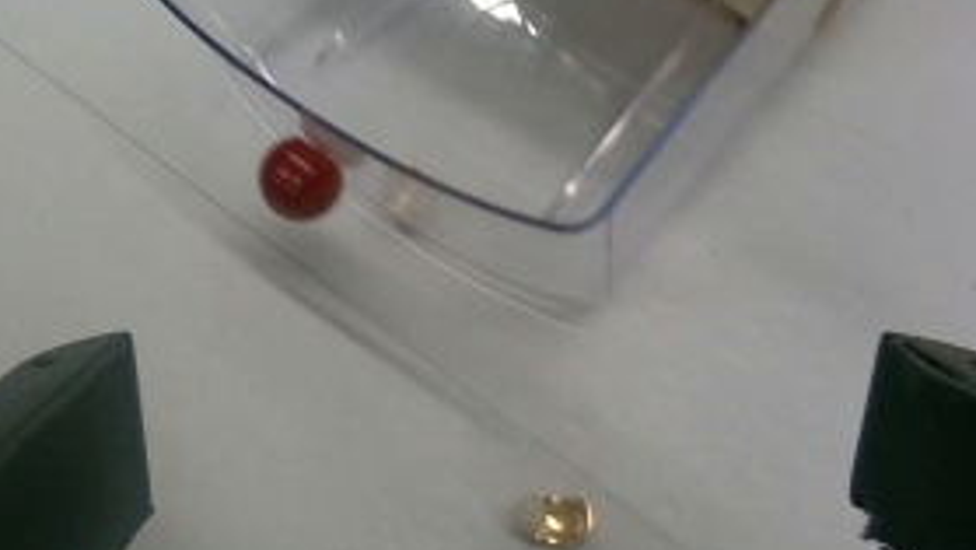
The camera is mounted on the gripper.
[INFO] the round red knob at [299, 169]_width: 0.6 inches
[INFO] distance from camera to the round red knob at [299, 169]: 5.9 inches
